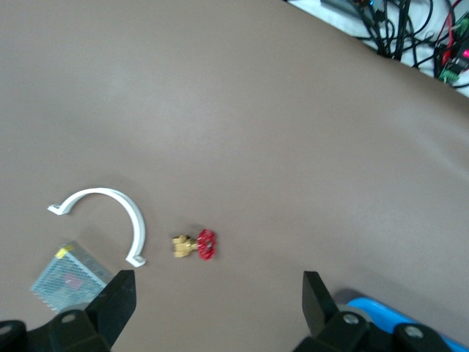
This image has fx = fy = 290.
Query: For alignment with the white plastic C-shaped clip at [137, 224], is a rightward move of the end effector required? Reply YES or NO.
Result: NO
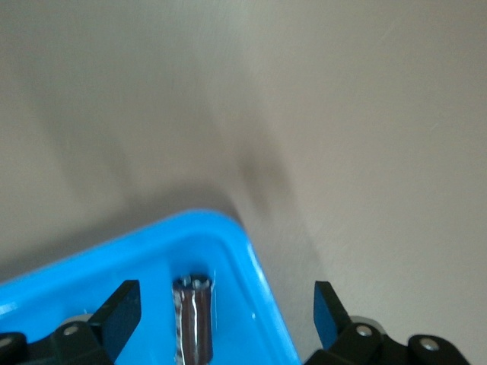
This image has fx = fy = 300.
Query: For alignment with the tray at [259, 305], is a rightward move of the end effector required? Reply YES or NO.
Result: YES
